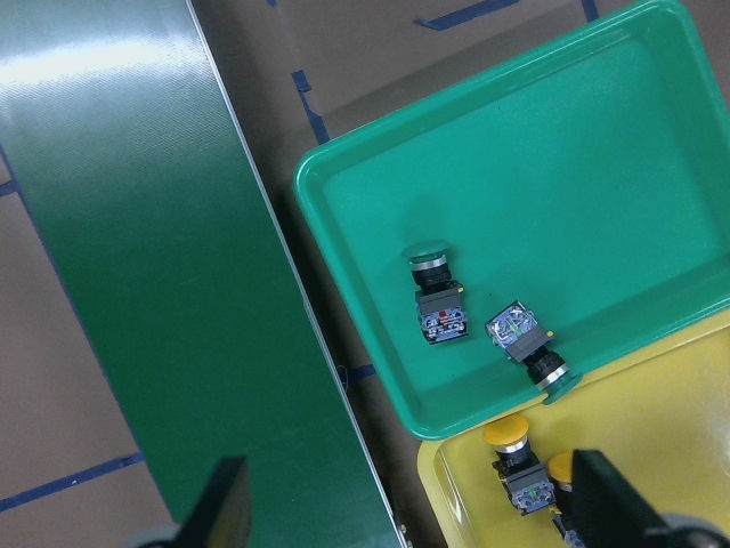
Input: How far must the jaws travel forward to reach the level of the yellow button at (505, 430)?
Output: The yellow button at (505, 430): 270 millimetres.
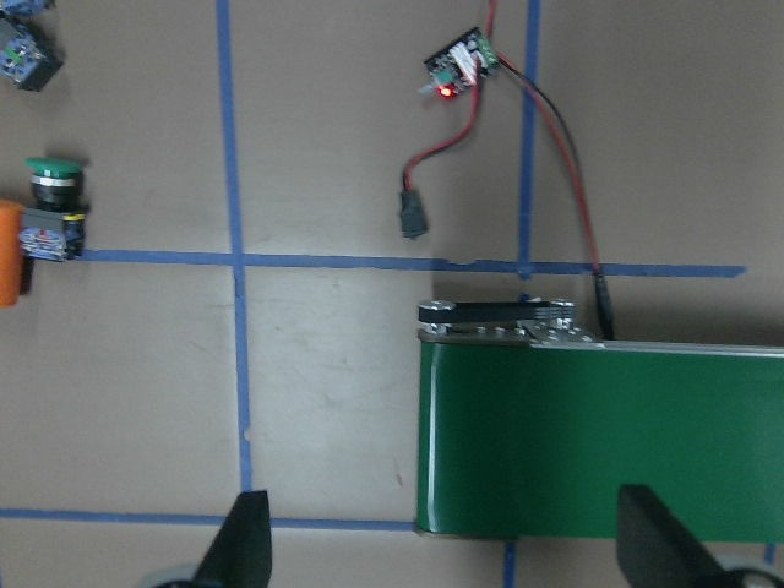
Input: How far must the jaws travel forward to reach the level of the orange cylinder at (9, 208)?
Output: The orange cylinder at (9, 208): 287 millimetres.
